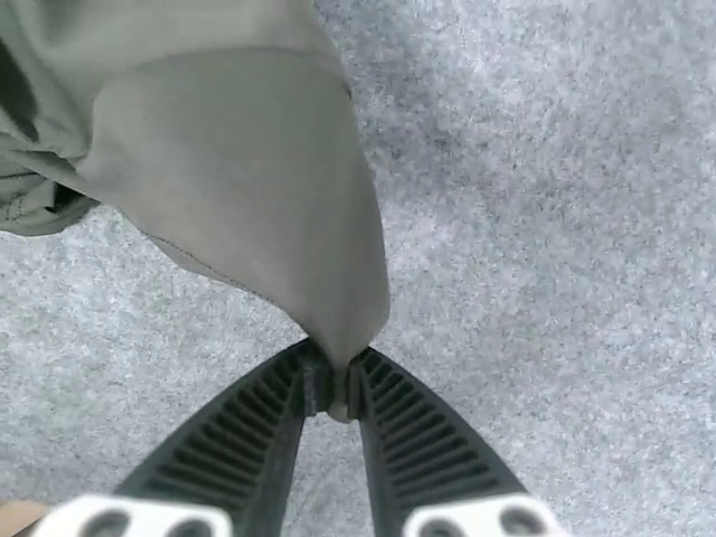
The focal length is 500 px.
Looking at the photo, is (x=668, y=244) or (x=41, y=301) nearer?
(x=41, y=301)

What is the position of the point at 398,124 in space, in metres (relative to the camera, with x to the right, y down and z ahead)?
(0.013, -0.063, 0.219)

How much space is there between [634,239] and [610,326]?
4.5 centimetres

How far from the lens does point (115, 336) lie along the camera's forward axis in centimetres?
22.9

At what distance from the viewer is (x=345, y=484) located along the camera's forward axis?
0.262 metres

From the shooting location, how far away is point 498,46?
0.215m

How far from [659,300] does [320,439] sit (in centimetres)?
18.5

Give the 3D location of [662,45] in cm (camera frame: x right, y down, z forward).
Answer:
(13.0, -9.9, 22.3)

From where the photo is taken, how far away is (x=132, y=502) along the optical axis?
0.238 feet

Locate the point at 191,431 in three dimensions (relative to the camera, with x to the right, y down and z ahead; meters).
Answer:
(-0.032, 0.030, 0.092)

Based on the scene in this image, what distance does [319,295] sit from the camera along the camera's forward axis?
0.454 feet

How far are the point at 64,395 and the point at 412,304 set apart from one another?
0.547ft

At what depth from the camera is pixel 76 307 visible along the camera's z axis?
0.224 meters

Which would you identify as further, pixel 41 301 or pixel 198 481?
pixel 41 301

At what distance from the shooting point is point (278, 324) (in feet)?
0.776

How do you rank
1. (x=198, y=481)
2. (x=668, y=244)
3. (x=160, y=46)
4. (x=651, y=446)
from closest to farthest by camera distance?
(x=198, y=481)
(x=160, y=46)
(x=668, y=244)
(x=651, y=446)

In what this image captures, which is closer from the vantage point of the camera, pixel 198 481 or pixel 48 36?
pixel 198 481

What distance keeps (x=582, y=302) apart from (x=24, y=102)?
25.0 centimetres

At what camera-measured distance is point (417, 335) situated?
0.246m

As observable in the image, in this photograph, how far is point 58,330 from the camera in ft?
0.739

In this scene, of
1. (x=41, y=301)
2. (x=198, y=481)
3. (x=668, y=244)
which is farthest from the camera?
(x=668, y=244)

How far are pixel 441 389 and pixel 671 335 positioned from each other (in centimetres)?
12.3

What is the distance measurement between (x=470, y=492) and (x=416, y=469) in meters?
0.010
